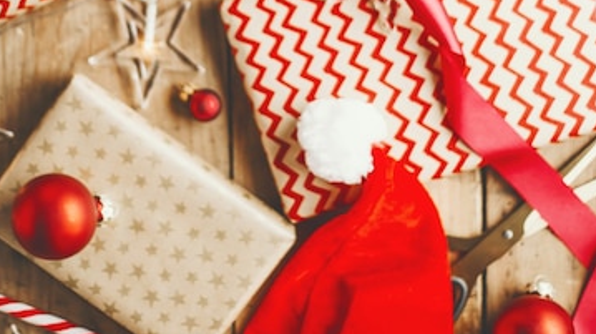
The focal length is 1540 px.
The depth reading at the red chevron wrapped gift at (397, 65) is 1.065 m.
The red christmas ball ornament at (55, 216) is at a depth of 0.987 m.
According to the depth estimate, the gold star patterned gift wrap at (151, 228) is 1.046 m from the camera.
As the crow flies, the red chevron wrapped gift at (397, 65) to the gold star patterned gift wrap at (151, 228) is 0.201 m.
